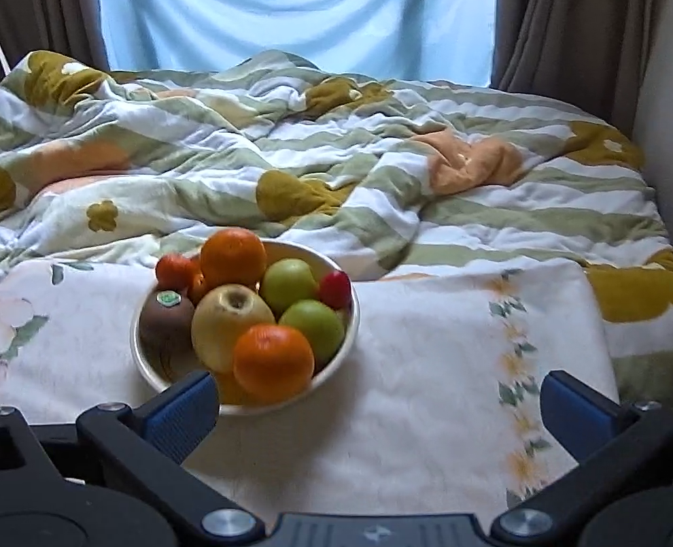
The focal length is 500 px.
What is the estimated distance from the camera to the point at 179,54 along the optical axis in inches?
60.70

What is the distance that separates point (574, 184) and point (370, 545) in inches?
38.40

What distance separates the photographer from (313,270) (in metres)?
0.47

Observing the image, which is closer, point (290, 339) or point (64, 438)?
point (64, 438)

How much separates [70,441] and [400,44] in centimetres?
157.6

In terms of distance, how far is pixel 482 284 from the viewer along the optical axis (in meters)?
0.49

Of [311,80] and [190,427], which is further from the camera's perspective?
[311,80]

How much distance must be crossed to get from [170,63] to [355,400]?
154.4cm

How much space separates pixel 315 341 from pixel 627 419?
0.31 metres

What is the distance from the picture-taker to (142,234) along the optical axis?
846 mm

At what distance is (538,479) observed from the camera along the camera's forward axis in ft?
1.07

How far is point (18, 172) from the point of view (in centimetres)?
93.2

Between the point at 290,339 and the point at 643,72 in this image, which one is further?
the point at 643,72

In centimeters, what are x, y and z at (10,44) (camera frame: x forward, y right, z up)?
(134.3, -113.5, 76.0)

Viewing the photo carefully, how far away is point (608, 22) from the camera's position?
1127 millimetres

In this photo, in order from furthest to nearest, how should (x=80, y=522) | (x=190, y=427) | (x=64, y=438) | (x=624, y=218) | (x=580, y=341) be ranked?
(x=624, y=218)
(x=580, y=341)
(x=190, y=427)
(x=64, y=438)
(x=80, y=522)

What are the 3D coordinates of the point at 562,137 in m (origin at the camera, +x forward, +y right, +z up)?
(1.011, 0.495, 0.300)

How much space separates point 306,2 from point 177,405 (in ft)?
5.07

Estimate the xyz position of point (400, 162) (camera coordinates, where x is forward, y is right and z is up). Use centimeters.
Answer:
(88.6, 11.3, 19.7)

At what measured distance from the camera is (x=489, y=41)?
55.71 inches

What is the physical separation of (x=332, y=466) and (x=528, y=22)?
1273 mm

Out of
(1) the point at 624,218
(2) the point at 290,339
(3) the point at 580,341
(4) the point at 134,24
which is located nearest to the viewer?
(2) the point at 290,339

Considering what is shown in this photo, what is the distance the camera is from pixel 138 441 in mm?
80
